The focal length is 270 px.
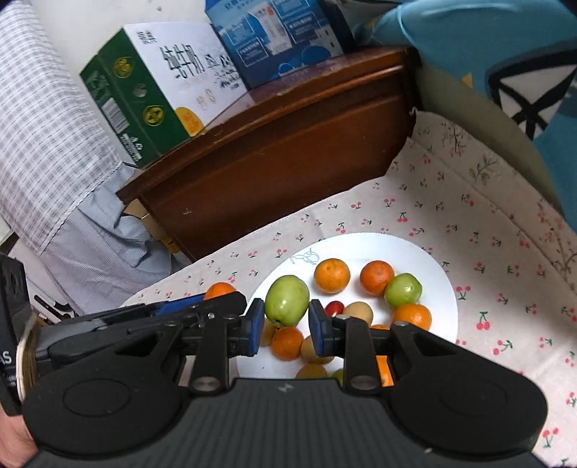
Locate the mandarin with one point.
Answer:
(220,290)

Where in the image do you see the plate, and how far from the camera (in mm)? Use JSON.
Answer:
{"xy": [426, 259], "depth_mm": 222}

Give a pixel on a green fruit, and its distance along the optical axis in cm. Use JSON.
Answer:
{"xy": [287, 300], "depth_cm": 14.2}

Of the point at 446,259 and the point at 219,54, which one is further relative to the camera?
the point at 219,54

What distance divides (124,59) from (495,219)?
1.519ft

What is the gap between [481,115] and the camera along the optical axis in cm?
17.3

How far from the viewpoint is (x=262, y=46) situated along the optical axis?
440 mm

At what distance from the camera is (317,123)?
1.059 feet

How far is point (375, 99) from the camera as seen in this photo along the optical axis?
0.974 feet

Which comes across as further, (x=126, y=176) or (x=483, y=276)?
(x=126, y=176)

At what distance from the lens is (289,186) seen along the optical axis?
388 millimetres

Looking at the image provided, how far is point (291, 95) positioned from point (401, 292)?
0.247 metres

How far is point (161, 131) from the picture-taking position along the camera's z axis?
31.6 centimetres

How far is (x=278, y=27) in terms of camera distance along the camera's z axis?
39.6cm

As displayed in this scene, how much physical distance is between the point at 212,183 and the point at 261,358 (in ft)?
0.855

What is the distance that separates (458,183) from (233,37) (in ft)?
1.700

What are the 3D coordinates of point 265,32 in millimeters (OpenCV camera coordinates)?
(-39, -418, 413)

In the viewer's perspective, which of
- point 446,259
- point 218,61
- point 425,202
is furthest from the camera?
point 218,61

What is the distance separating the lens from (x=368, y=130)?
326 mm

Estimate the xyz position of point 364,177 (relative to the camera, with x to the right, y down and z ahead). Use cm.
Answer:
(11.5, -9.5, 37.2)
